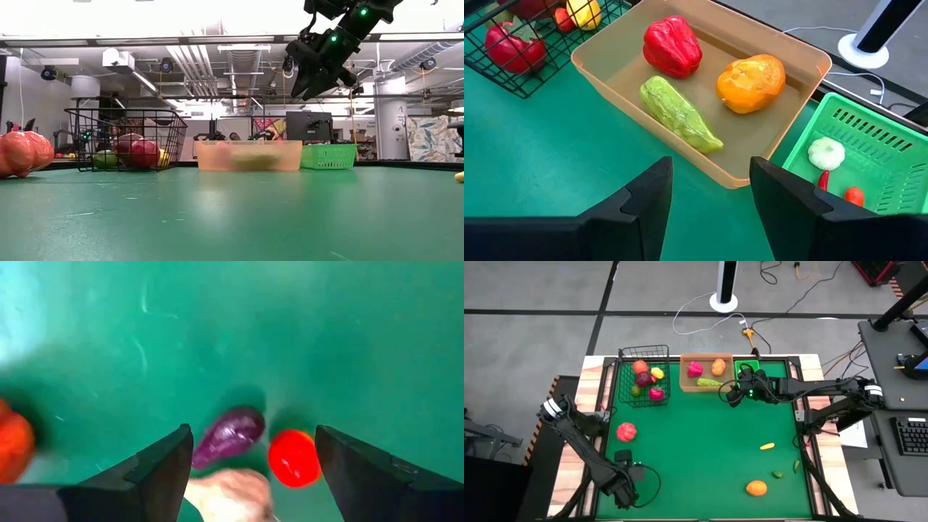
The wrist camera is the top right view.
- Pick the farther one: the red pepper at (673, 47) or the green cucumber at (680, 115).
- I'd go with the red pepper.
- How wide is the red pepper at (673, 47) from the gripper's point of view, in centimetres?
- Just about 7.2 cm.
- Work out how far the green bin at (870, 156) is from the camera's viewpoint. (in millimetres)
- Roughly 264 mm.
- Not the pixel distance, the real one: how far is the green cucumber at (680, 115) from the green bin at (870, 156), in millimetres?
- Just about 219 mm.
